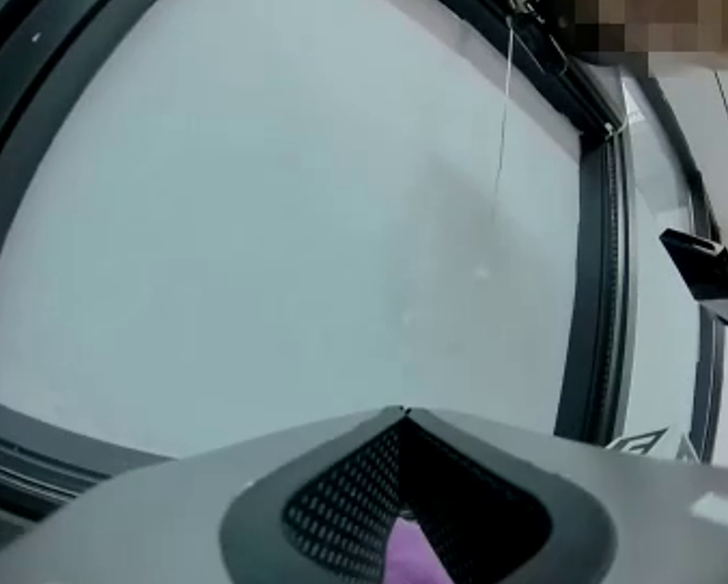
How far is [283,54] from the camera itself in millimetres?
275

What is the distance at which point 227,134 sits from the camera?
25.9 cm

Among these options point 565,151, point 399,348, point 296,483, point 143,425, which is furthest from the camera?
point 565,151

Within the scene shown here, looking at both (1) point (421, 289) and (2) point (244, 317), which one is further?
(1) point (421, 289)

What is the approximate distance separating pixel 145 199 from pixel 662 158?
1.161m

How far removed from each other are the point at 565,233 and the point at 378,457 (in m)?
0.517

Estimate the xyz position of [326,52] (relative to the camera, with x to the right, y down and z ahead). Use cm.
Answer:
(-4.6, -25.3, 29.3)

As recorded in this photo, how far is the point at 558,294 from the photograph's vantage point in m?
0.456

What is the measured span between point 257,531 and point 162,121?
30.0cm

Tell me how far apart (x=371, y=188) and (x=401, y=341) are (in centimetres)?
16.0

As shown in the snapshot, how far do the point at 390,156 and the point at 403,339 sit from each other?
19.5cm

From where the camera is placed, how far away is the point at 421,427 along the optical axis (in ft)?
0.318

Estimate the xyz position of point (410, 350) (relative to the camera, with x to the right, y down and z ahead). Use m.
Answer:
(0.047, 0.061, 0.335)

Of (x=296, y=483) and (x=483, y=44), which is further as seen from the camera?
(x=483, y=44)

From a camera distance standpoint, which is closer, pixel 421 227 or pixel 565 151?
pixel 421 227

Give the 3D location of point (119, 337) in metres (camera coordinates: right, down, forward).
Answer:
(-0.191, 0.039, 0.228)

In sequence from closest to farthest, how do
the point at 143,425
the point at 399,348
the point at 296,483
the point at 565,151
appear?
1. the point at 296,483
2. the point at 143,425
3. the point at 399,348
4. the point at 565,151

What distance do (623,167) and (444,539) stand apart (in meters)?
0.640

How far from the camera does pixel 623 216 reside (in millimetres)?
438

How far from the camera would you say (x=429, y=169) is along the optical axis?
0.349m

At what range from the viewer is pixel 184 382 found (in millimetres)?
247

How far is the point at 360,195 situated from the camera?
0.315 m

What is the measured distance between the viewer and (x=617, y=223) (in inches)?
17.04
